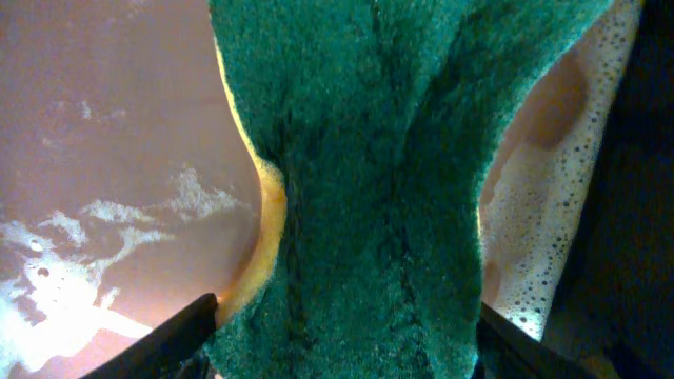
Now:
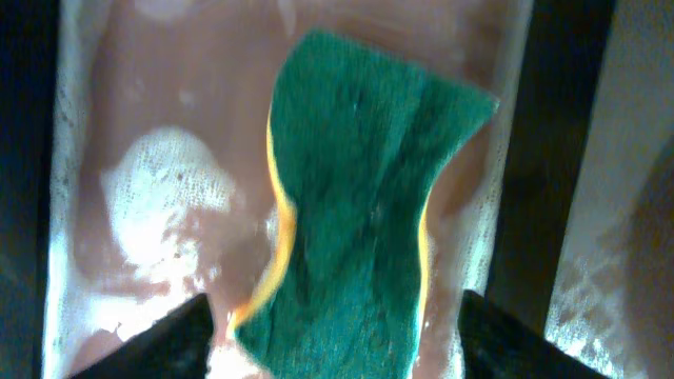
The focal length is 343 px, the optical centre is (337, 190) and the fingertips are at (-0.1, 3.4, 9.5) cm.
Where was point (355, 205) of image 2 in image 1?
[371, 160]
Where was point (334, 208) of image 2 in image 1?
[337, 167]
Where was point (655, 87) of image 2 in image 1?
out of view
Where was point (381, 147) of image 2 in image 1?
[415, 55]
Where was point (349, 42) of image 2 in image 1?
out of view
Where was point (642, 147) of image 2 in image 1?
out of view
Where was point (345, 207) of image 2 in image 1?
[356, 165]
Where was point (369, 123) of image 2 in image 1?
[392, 10]
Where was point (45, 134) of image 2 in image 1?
out of view
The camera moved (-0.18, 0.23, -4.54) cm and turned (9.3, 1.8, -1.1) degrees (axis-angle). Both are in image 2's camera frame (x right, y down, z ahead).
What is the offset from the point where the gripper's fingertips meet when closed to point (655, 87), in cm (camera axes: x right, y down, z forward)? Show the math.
Match in image 1: out of view, so can't triangulate
Estimated depth ≈ 13.7 cm
Right of the camera ≈ 12.9 cm
Down from the camera ≈ -4.2 cm
From the fingertips = (right, down, depth) − fingertips = (12.9, -4.2, 13.7) − (-0.1, 3.4, 9.5) = (13.0, -7.6, 4.2) cm
Between the fingers? no
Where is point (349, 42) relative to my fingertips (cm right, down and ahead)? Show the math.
Match in image 1: out of view, so can't triangulate
Estimated depth ≈ 11.4 cm
Right of the camera = (x − centre x) × depth / focal length = (349 − 337) × 11.4 / 343 = 0.4 cm
Down from the camera = (y − centre y) × depth / focal length = (42 − 190) × 11.4 / 343 = -4.9 cm
From the fingertips = (right, down, depth) − fingertips = (0.4, -4.9, 11.4) − (-0.1, 3.4, 9.5) = (0.5, -8.3, 1.9) cm
Between the fingers? no
